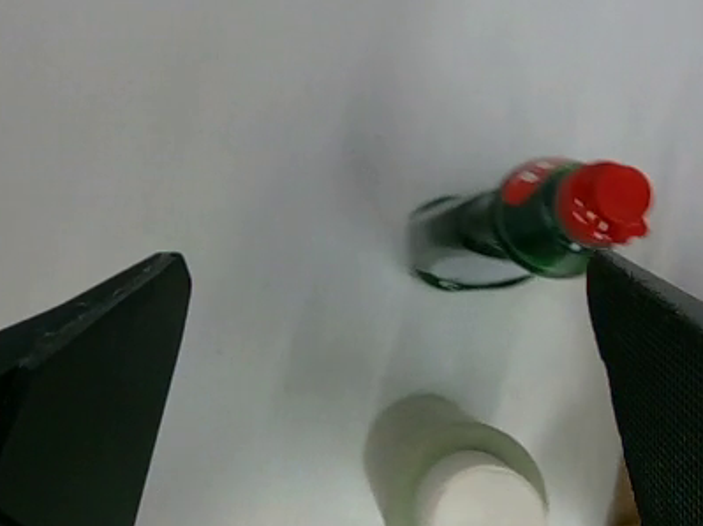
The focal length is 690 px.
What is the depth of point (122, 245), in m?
0.41
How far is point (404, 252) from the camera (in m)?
0.43
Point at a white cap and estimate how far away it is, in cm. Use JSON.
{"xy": [480, 512], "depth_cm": 25.4}
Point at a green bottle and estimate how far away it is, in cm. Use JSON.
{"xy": [557, 210], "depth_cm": 25.0}
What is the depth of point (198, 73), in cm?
43.5
